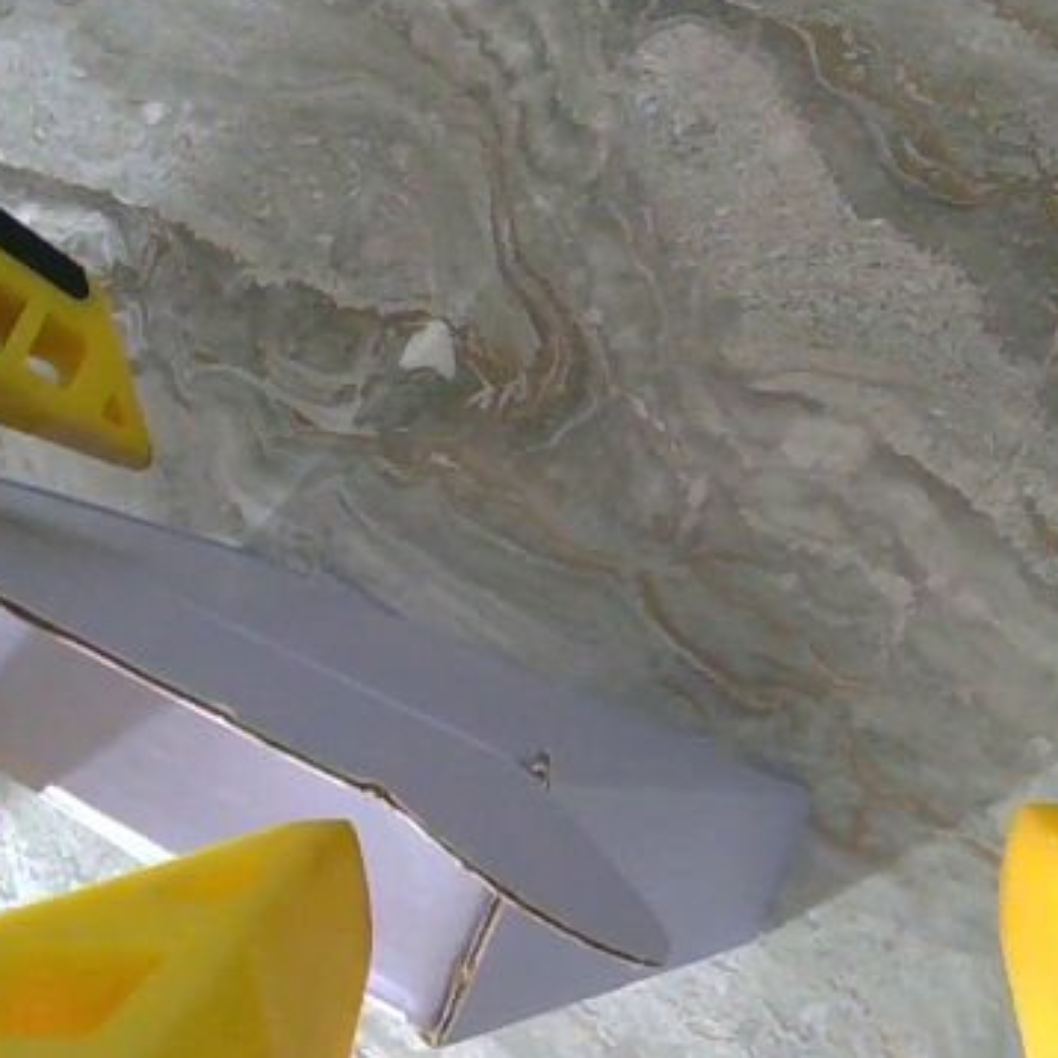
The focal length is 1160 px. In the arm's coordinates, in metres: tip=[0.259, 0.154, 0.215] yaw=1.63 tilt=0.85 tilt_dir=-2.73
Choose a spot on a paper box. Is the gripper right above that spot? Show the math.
Paper box: at (190, 690)
Going straight down, the gripper lands at: (1002, 846)
Offset right in the picture ≈ -0.096 m
Offset up in the picture ≈ 0.025 m
Picture right, in the arm's axes = (cos(yaw), sin(yaw)) = (cos(1.63), sin(1.63)) = (-0.059, 0.998)
Picture up, in the arm's axes = (-sin(yaw), cos(yaw)) = (-0.998, -0.059)
Move = offset right · picture right + offset up · picture up = -0.096 · (-0.059, 0.998) + 0.025 · (-0.998, -0.059) = (-0.019, -0.097) m
New position = tip + move = (0.259, 0.154) + (-0.019, -0.097) = (0.240, 0.057) m
Length of the move = √((-0.019)² + (-0.097)²) = 0.099 m
Lined up (within 0.02 m)? 0.099 ≥ 0.02, so no
